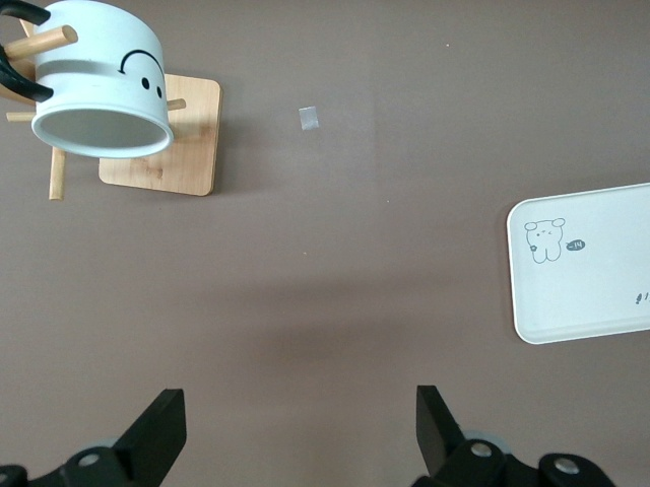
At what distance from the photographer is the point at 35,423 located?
1.999 feet

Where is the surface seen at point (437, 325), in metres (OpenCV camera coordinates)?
(0.164, 0.116, 0.590)

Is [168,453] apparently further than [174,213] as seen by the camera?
No

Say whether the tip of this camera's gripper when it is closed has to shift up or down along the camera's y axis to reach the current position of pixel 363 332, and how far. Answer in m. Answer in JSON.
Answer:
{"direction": "down", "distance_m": 0.065}

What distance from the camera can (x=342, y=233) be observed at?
574 mm

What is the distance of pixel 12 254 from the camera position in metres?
0.58

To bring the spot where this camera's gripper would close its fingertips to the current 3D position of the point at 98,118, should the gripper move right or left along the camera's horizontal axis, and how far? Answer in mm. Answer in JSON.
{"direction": "left", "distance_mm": 172}

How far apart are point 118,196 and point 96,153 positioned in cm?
25.1

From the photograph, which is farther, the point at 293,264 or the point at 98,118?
the point at 293,264

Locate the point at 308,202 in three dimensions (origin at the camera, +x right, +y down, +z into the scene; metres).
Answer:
(-0.029, -0.066, 0.568)

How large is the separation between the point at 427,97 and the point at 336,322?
1.142 feet

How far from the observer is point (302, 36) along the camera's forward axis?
54.0cm

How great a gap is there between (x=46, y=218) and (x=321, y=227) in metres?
0.40

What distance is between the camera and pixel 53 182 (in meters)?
0.32

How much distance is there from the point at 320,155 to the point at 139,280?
325 millimetres

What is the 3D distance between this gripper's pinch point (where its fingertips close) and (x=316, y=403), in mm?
476

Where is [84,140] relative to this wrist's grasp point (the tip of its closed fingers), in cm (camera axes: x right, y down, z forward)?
(-19.2, -15.2, 16.0)

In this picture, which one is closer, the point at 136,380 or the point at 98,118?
the point at 98,118

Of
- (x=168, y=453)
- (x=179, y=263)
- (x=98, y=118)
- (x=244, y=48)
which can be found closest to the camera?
(x=168, y=453)

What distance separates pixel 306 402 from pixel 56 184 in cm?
44.9

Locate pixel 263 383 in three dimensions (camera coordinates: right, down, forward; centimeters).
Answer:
(-9.9, 20.7, 60.2)

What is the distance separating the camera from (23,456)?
615 mm

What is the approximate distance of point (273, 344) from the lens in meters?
0.59

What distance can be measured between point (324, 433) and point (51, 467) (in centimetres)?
43.5

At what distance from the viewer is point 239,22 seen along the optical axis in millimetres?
537

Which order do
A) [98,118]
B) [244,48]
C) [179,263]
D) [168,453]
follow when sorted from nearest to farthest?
[168,453] → [98,118] → [244,48] → [179,263]

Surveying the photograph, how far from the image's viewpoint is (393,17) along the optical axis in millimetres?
536
